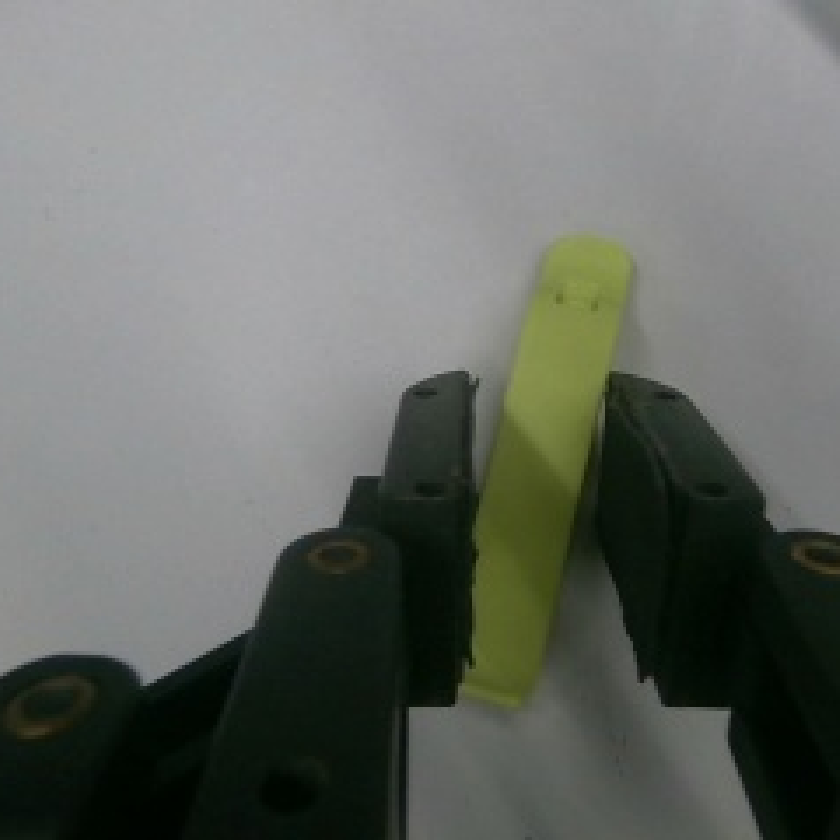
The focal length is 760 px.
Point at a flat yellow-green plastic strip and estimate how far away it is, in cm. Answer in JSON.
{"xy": [551, 474], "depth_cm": 8.8}
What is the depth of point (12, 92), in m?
0.132
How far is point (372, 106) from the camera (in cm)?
12.4
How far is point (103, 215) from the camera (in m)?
0.126
